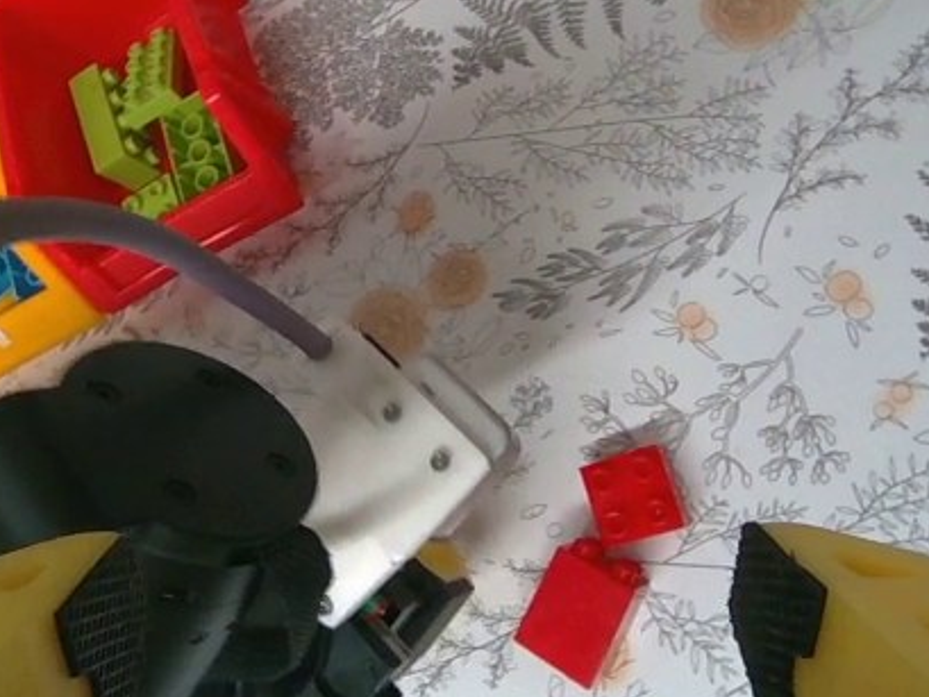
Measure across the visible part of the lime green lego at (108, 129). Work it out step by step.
Actual size ~ 7.1 cm
Endpoints: (78, 73), (139, 186)
Apparent size = sqrt((139 - 78)**2 + (186 - 73)**2) = 128 px
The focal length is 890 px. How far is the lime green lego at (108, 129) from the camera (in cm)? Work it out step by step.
Depth = focal length * actual size / apparent size = 890 * 7.1 / 128 = 49.4 cm
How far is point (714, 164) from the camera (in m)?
0.371
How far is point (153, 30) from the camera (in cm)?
49.3
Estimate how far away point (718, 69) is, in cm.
38.1
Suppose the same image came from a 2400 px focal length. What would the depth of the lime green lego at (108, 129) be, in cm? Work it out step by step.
Depth = focal length * actual size / apparent size = 2400 * 7.1 / 128 = 133.1 cm
